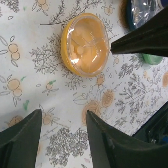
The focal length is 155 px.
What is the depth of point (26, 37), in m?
0.16
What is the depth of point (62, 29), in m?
0.18
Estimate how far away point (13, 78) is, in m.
0.16
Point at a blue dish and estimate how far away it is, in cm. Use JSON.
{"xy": [141, 11], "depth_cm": 24.3}
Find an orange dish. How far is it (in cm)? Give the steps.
Position in the image: (87, 44)
Edges: (85, 13), (85, 76)
Apparent span = 76 - 13 = 63 px
Actual span ~ 7.4 cm
Distance from the camera = focal length * actual span / apparent span = 155 * 7.4 / 63 = 18.2 cm
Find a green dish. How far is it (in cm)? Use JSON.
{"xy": [152, 59], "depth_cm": 29.0}
